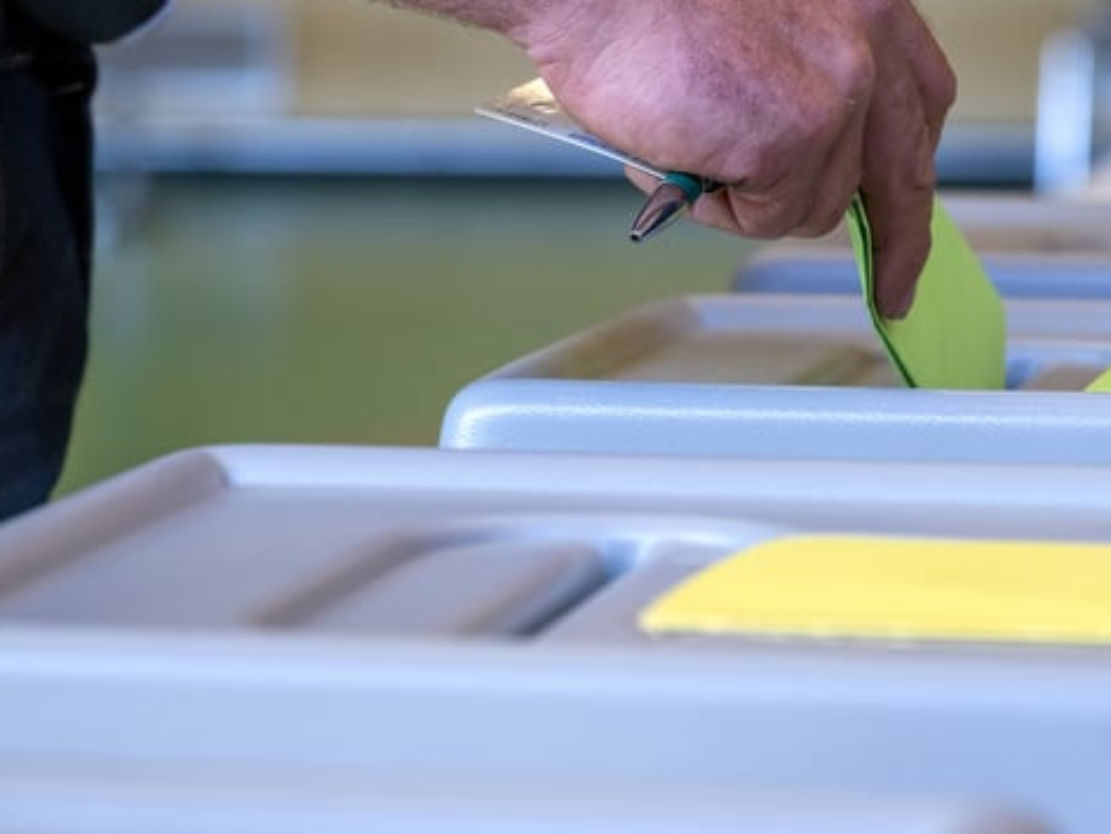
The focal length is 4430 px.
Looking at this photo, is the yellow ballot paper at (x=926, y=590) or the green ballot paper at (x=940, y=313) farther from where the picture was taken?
the green ballot paper

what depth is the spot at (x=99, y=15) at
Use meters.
about 1.541m

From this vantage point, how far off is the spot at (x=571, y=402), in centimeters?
about 117.3cm

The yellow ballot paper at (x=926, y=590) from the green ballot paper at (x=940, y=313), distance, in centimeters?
about 30.5cm

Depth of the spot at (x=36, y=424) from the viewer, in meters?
about 1.527m

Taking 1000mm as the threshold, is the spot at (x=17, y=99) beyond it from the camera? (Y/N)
Y

